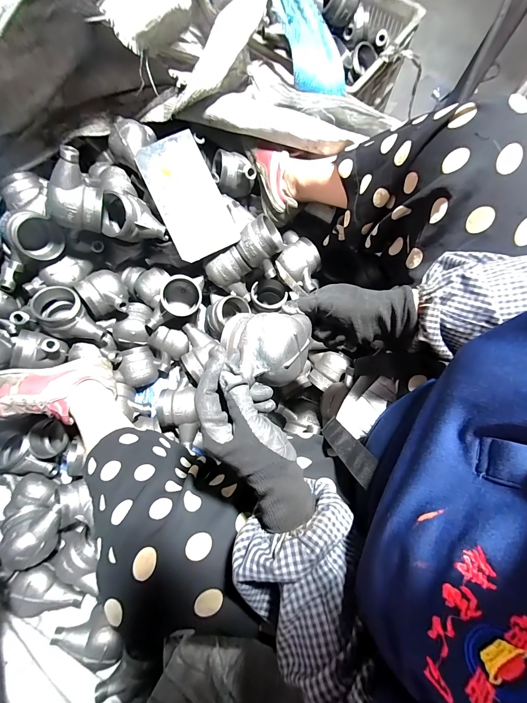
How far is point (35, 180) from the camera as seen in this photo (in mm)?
583

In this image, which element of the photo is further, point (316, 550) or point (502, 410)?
point (316, 550)

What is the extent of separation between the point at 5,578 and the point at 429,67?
180.2 cm

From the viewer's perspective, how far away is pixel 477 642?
5.15 inches

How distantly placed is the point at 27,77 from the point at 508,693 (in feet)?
3.178

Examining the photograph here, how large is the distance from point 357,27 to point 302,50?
376mm

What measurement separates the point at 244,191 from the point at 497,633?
72.0cm

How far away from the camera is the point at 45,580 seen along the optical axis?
0.548m

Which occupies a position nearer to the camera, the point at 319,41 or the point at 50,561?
the point at 319,41

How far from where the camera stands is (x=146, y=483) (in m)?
0.365

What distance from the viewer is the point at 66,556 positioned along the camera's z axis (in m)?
0.550

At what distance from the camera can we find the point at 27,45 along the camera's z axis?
0.550 meters

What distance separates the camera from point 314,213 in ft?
2.088

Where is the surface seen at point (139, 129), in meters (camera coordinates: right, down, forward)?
(-0.241, -0.432, 0.567)

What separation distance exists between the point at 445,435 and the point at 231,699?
1.412 feet

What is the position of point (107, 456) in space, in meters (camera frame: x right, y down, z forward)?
(-0.216, 0.145, 0.403)

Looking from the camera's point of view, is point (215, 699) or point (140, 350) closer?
point (215, 699)

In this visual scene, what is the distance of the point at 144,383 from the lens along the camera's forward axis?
649 millimetres

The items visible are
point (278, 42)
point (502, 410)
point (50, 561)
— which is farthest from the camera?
point (278, 42)

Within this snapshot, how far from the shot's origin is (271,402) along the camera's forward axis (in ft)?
1.021

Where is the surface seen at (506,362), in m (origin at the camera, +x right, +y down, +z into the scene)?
(0.172, 0.008, 0.207)

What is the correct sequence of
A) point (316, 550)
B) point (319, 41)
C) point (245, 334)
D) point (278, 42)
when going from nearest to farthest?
1. point (316, 550)
2. point (245, 334)
3. point (319, 41)
4. point (278, 42)

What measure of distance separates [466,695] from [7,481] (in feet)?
2.579
